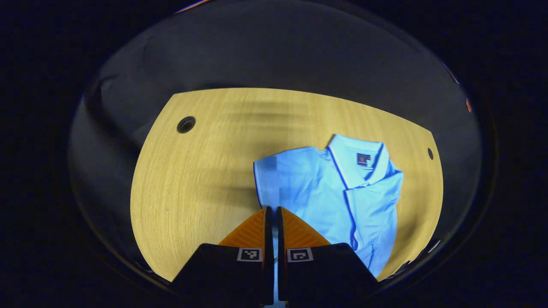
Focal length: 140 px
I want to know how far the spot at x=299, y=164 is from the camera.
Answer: Approx. 0.256m
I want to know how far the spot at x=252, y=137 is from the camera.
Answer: Approx. 0.287m
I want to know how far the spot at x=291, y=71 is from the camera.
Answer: Approx. 0.273m
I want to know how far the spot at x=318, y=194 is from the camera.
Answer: Approx. 0.232m
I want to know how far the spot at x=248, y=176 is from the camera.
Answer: Approx. 0.250m
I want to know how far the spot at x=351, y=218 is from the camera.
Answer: Approx. 0.201m
